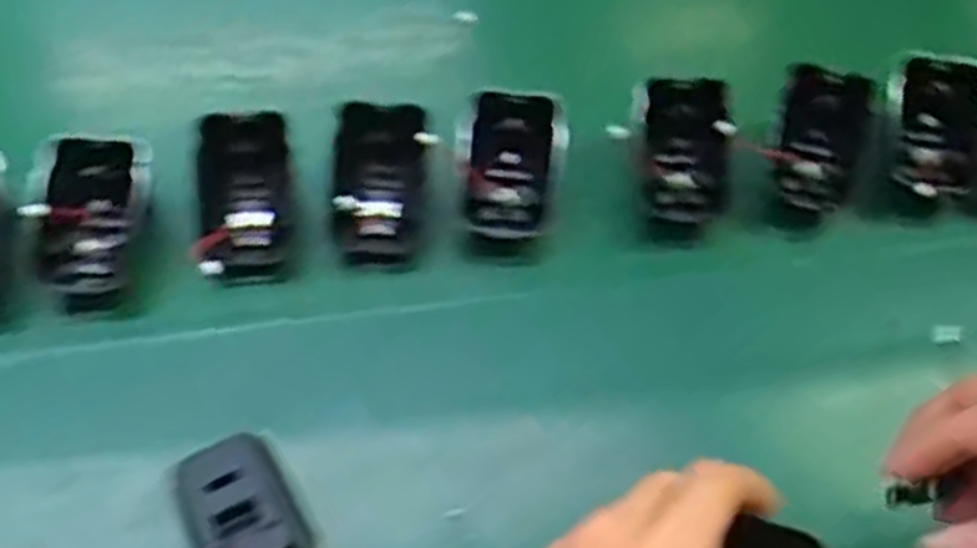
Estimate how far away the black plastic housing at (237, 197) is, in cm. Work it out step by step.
Endpoints: (244, 113), (243, 284)
True size ≈ 7.8 cm
Size in pixels = √((244 - 243)² + (284 - 113)²) = 171 px
Focal length ≈ 970 px
Distance = focal length × true size / size in pixels = 970 × 7.8 / 171 = 44.2 cm
